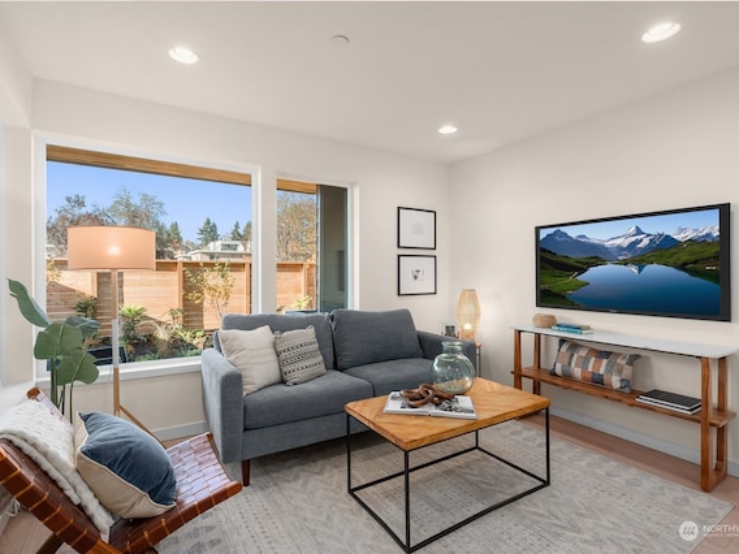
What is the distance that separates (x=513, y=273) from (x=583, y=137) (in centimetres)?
131

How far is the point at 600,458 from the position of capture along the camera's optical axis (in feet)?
9.00

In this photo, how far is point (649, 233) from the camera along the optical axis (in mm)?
2946

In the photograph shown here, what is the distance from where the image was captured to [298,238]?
3794 mm

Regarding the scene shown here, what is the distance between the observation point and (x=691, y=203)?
276 cm

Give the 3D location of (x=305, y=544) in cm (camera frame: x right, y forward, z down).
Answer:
(-30, 186, 124)

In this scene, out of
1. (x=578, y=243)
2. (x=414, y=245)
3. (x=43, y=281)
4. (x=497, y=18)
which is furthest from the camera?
(x=414, y=245)

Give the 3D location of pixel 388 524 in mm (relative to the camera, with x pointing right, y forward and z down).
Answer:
(91, 1987, 1224)

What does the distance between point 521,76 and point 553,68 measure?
191mm

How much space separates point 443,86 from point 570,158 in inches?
55.8

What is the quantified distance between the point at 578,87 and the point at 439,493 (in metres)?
2.78

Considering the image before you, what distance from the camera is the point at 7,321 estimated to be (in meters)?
2.47

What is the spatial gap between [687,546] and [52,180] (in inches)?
167

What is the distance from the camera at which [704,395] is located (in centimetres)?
238

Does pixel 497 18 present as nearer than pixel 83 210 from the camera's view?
Yes

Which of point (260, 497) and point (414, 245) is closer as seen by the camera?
point (260, 497)

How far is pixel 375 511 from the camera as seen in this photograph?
6.89ft

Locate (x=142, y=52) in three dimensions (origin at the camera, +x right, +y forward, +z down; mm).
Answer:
(-1323, 2303, -1305)

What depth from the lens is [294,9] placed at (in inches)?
77.1

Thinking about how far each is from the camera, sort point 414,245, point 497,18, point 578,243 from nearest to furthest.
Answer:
1. point 497,18
2. point 578,243
3. point 414,245

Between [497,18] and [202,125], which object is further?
[202,125]

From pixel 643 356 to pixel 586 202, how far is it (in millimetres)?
1277

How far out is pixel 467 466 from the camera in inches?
102
